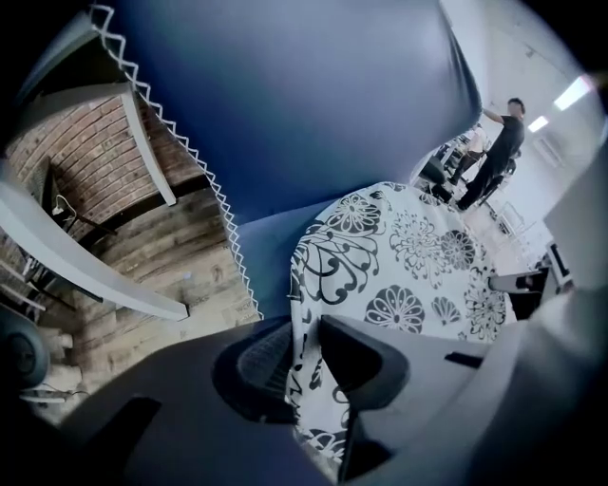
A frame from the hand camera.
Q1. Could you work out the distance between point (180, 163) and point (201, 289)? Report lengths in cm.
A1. That's roughly 74.7 centimeters.

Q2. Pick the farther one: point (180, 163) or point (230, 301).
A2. Farther: point (180, 163)

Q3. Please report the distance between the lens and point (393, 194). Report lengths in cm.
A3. That's 18.5 centimeters.

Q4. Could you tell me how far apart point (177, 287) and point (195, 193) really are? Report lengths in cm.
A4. Around 62.6 centimeters.

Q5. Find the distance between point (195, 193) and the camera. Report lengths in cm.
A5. 78.3 centimeters or so.

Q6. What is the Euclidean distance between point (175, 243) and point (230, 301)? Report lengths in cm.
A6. 43.0 centimeters or so.

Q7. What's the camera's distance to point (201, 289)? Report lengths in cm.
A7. It's 52.2 centimeters away.

